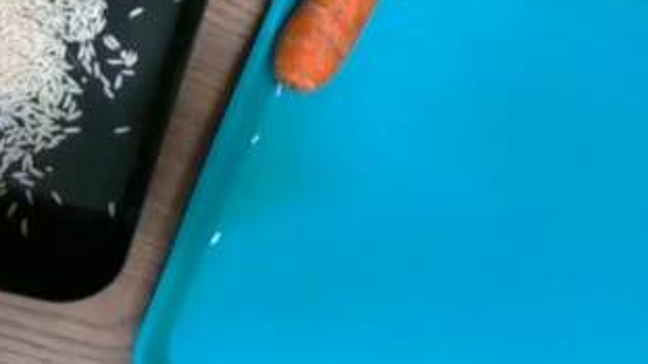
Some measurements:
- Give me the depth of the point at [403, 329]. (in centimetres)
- roughly 34.9 cm
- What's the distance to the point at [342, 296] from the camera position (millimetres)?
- roughly 339 mm
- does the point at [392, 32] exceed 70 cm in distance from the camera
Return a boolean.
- false
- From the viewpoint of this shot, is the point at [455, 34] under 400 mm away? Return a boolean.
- true
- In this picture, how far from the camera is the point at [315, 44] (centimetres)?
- roughly 27.9 cm
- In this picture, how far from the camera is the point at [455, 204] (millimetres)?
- roughly 337 mm
